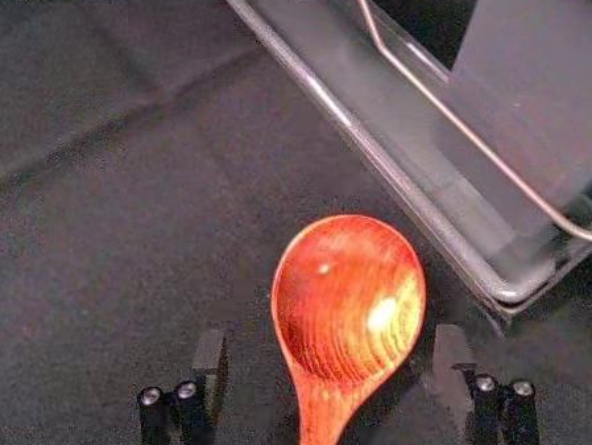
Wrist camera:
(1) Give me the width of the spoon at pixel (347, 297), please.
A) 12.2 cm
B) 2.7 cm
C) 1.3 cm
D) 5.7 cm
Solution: D)
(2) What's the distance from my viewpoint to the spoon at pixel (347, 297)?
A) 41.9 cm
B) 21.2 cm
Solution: B)
